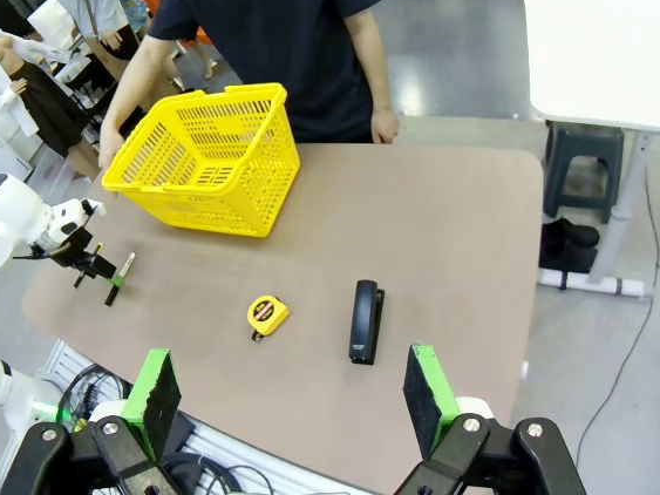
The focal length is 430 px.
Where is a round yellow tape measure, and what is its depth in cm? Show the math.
Pixel: (267, 312)
Opposite edges: (253, 327), (279, 300)
Size in pixels = √((279 − 253)² + (327 − 300)²) = 37 px
Real size ≈ 6.0 cm
Distance from the camera = focal length × real size / size in pixels = 430 × 6.0 / 37 = 69.7 cm
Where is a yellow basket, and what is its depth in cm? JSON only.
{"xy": [210, 163], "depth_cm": 100.1}
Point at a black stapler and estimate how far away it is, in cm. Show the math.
Pixel: (369, 298)
Opposite edges: (361, 362), (371, 281)
Size in pixels = √((371 − 361)² + (362 − 281)²) = 82 px
Real size ≈ 11.6 cm
Distance from the camera = focal length × real size / size in pixels = 430 × 11.6 / 82 = 60.8 cm
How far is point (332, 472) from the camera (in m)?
0.509
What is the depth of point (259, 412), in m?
0.603
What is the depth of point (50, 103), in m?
2.086
